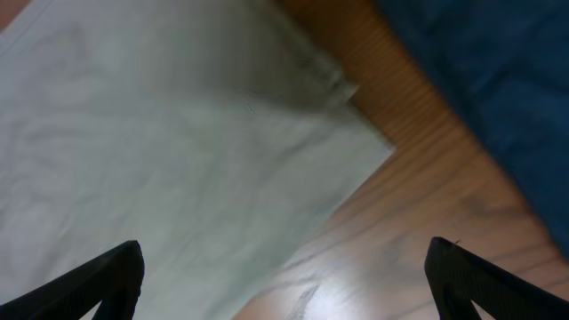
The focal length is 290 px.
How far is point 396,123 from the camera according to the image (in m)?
0.213

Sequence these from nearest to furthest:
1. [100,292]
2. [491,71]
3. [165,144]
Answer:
1. [100,292]
2. [491,71]
3. [165,144]

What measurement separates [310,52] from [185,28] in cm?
10.5

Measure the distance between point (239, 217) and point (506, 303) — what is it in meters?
0.191

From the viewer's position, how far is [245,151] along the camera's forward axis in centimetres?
23.1

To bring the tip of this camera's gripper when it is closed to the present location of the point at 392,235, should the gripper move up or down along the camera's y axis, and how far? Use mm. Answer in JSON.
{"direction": "down", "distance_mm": 23}

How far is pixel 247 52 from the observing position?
0.746 ft

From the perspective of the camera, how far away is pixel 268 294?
232mm

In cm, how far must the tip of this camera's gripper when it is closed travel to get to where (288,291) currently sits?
15.2

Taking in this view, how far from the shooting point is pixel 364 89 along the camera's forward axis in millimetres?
216

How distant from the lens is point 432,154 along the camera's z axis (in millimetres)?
210

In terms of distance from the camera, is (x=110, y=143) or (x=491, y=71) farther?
(x=110, y=143)

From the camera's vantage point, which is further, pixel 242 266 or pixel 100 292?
pixel 242 266

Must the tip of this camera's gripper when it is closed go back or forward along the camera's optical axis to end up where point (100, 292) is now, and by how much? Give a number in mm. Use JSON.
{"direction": "back", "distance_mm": 21}

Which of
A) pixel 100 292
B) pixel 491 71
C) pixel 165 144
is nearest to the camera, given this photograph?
pixel 100 292

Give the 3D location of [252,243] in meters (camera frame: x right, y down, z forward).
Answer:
(-0.023, 0.068, 0.233)

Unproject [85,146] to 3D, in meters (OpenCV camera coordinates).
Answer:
(-0.173, -0.011, 0.252)

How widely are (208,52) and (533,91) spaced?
239 millimetres

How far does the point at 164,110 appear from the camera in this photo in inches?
9.43

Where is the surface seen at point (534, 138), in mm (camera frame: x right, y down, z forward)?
(175, -14, 198)

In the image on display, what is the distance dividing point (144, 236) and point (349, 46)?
0.229m

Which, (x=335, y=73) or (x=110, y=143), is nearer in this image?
(x=335, y=73)

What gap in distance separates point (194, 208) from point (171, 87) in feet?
0.334

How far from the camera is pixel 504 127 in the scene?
0.200 meters

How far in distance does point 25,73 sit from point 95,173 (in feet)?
0.372

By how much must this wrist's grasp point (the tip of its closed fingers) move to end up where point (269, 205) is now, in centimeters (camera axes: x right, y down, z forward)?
(-0.9, 0.2, 13.5)

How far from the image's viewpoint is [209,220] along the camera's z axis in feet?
0.779
